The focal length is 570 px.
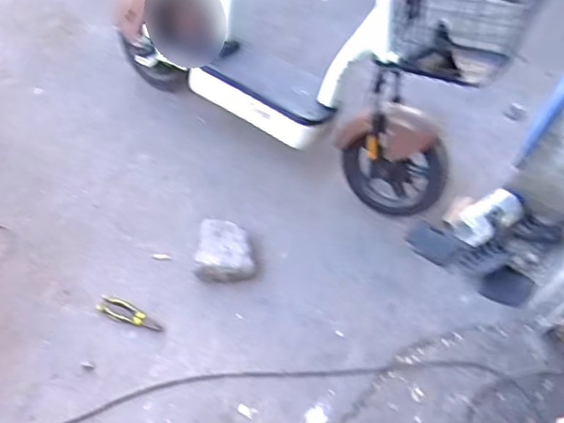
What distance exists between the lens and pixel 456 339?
5.490 feet

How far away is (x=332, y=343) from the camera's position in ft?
5.30

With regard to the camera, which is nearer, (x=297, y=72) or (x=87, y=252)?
(x=87, y=252)

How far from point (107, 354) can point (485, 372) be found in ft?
3.43

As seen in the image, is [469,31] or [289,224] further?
[289,224]

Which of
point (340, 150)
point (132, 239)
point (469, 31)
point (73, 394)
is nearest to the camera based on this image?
point (73, 394)

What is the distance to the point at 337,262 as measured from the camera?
5.886 ft

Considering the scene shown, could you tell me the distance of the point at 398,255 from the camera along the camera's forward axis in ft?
6.02

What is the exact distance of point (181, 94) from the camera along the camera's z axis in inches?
87.23

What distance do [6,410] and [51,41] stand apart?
1.57 metres

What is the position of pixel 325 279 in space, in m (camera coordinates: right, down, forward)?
(0.130, 0.210, 1.746)

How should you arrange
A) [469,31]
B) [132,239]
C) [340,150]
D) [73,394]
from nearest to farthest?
[73,394] → [469,31] → [132,239] → [340,150]

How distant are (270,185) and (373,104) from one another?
1.440 ft

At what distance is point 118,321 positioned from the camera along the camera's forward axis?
5.105 ft

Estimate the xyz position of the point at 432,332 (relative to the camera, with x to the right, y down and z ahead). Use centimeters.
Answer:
(43.5, 35.5, 168.3)

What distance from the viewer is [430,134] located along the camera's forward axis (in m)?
1.77

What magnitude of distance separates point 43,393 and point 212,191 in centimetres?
84.4

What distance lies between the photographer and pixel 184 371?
1.50 metres

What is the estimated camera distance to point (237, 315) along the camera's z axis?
1628 millimetres

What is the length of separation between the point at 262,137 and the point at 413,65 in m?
0.63

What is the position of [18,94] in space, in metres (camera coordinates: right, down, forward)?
(-1.022, -0.454, 2.146)

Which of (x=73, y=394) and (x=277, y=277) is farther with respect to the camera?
(x=277, y=277)

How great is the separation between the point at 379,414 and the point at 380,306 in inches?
13.30
